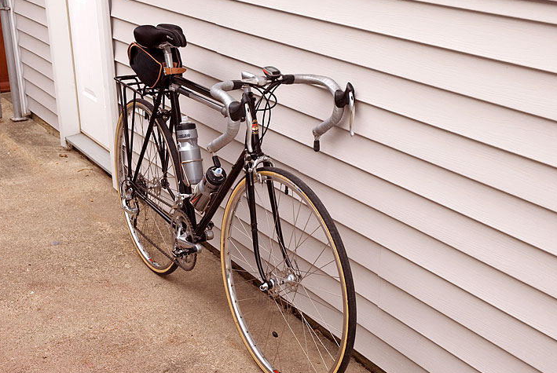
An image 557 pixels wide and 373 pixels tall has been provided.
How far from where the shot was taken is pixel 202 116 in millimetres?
3202

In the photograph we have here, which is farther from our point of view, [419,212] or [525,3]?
[419,212]

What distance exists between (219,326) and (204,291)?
293 mm

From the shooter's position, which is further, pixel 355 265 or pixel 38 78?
pixel 38 78

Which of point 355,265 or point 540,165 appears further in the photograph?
point 355,265

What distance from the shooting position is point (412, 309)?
7.43ft

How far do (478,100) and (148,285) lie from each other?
1.86m

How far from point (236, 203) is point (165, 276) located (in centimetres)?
89

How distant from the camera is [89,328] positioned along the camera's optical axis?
2780 millimetres

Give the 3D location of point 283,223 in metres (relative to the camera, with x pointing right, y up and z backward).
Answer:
(0.02, -0.16, -2.81)

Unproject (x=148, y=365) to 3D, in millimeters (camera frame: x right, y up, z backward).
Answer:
(-507, -696, -2562)

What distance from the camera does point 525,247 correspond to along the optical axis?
184 centimetres

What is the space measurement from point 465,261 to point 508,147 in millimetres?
406

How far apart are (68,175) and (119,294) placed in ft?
5.04

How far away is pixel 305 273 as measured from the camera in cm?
273

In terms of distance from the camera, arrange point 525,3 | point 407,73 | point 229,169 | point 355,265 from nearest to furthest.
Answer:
point 525,3 → point 407,73 → point 355,265 → point 229,169

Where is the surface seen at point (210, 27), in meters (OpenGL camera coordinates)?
(-0.31, 0.71, -2.98)

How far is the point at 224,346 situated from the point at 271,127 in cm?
92

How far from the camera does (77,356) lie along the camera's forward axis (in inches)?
103

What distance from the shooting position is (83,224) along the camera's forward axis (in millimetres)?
3677

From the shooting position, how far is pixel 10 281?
3.11m

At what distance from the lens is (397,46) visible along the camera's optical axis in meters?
2.08

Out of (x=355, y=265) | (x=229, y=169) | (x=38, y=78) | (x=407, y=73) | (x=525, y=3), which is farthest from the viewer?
(x=38, y=78)
